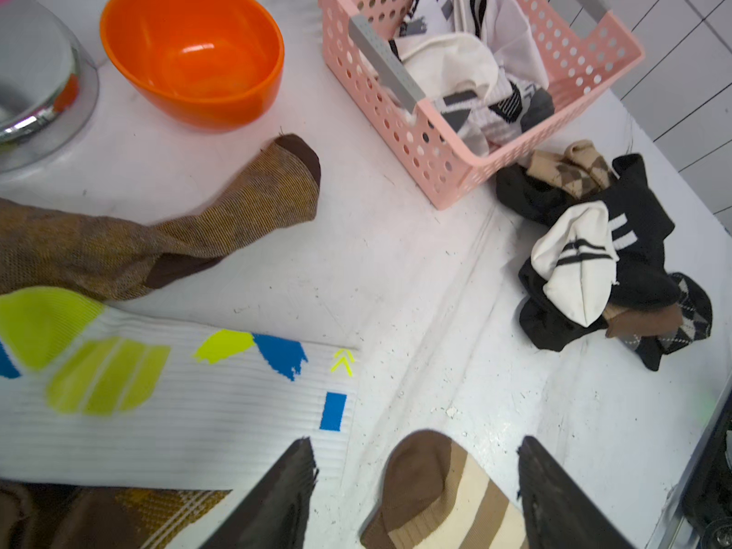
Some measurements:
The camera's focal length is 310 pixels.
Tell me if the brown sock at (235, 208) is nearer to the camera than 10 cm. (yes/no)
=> No.
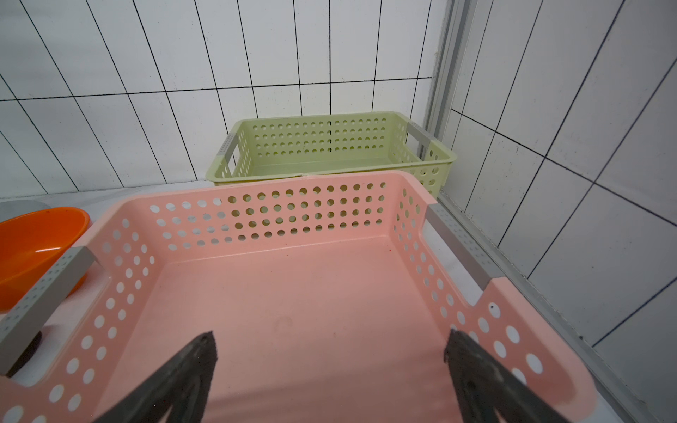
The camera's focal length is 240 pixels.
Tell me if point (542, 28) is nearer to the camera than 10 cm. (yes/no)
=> No.
